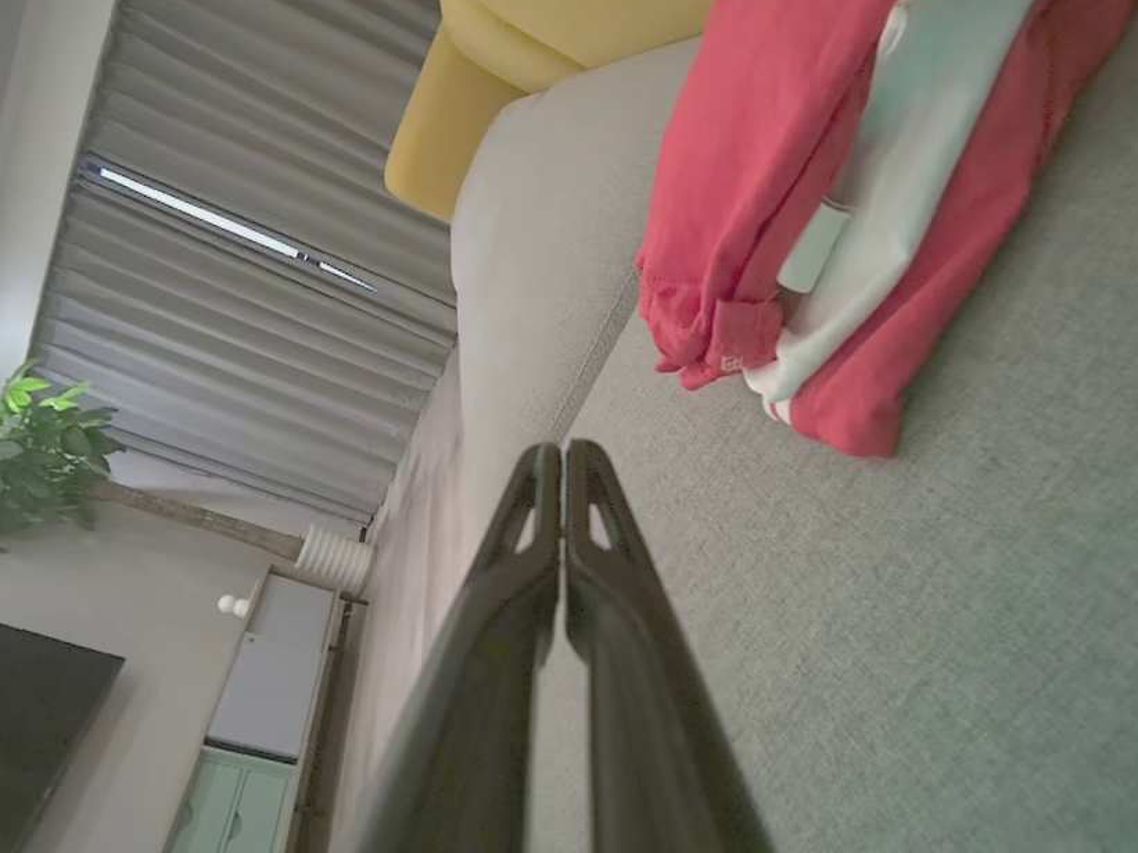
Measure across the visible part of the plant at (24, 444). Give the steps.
Physical size ~ 67.3 cm
Endpoints: (7, 378), (45, 522)
Size in pixels = sqrt((45 - 7)**2 + (522 - 378)**2) = 149 px
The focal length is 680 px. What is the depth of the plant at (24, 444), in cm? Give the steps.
Depth = focal length * physical size / size in pixels = 680 * 67.3 / 149 = 307.1 cm
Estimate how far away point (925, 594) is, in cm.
15.9
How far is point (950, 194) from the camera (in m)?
0.173
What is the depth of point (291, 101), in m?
3.281
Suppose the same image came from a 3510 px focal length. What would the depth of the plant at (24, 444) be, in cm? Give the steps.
Depth = focal length * physical size / size in pixels = 3510 * 67.3 / 149 = 1585.4 cm
